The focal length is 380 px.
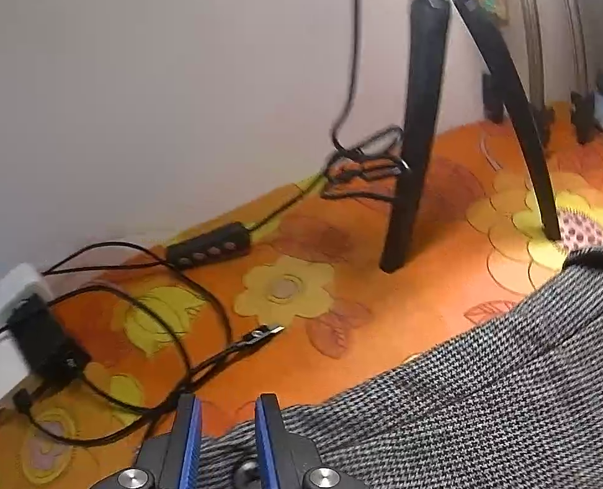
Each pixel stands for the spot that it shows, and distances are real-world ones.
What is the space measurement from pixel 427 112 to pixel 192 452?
18.6cm

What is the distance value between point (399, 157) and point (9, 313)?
295mm

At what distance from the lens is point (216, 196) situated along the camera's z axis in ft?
1.077

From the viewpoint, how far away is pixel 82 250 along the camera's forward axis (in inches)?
11.81

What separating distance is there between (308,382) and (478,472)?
0.104 m

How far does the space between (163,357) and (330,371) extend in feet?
0.370

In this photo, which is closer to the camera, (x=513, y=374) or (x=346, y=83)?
(x=513, y=374)

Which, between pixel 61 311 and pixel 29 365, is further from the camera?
pixel 61 311

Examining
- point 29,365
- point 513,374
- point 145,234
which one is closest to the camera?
point 513,374

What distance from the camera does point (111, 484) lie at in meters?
0.061

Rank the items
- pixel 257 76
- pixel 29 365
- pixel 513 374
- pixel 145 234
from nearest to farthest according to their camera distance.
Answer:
pixel 513 374 → pixel 29 365 → pixel 257 76 → pixel 145 234

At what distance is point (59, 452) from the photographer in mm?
187

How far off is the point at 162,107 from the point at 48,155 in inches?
3.97

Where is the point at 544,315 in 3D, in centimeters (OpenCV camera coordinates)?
(11.1, 2.6, 14.5)

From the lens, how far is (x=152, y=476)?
2.61 inches

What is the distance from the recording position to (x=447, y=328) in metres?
0.198

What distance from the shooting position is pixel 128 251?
31.7 centimetres

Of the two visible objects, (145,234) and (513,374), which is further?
(145,234)

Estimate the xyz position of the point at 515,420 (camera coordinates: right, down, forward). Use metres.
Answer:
(0.089, 0.064, 0.124)

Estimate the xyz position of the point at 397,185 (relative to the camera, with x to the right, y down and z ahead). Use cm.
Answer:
(5.6, -3.5, 21.5)

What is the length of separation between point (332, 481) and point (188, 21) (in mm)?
289

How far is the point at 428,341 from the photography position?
7.67 inches

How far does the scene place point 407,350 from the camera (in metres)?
0.194
